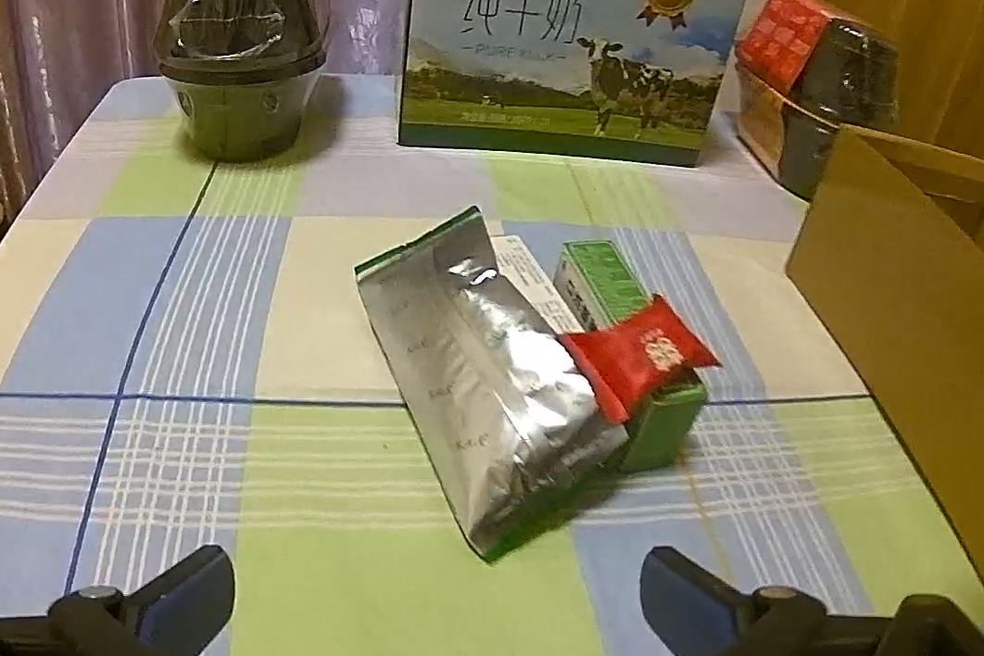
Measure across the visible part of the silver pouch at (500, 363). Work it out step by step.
Real size ~ 7.8 cm
Edges: (413, 421), (552, 329)
Size in the image = sqrt((552 - 413)**2 + (421 - 329)**2) = 167 px
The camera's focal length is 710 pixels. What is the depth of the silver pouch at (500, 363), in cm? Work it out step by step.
Depth = focal length * real size / size in the image = 710 * 7.8 / 167 = 33.2 cm
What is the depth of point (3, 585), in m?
0.247
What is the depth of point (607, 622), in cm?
27.6
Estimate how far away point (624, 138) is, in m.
0.557
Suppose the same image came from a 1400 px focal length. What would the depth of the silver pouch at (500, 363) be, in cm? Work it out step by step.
Depth = focal length * real size / size in the image = 1400 * 7.8 / 167 = 65.4 cm
